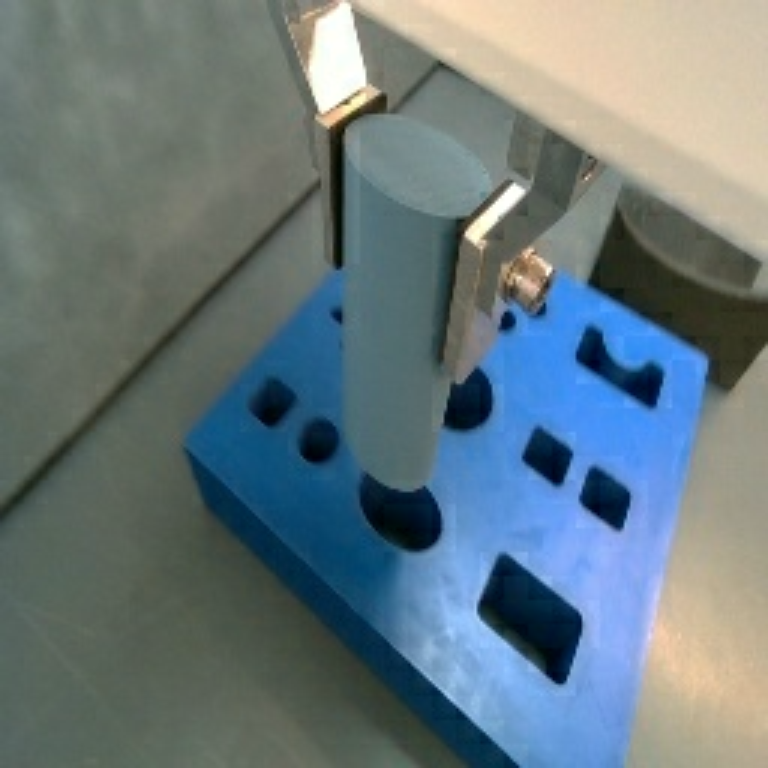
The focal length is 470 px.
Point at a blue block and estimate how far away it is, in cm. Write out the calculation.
Pixel: (589, 553)
Edge pixels: (188, 448), (666, 552)
Span in pixels = √((666 − 188)² + (552 − 448)²) = 489 px
Actual span ≈ 24.9 cm
Depth = focal length × actual span ÷ span in pixels = 470 × 24.9 ÷ 489 = 23.9 cm
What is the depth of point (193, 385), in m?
0.332
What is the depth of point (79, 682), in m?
0.237
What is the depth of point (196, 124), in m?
0.368
